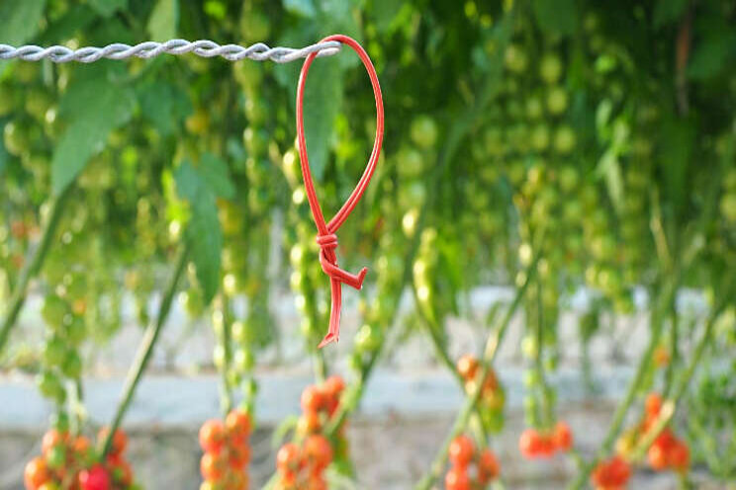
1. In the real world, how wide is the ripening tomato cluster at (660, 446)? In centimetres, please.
Approx. 8 centimetres
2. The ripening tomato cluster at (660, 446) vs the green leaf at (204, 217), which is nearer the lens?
The green leaf
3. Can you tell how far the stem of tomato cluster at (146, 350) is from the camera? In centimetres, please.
Approx. 131 centimetres
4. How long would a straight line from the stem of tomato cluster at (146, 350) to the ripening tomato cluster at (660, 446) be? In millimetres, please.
Approx. 859 millimetres
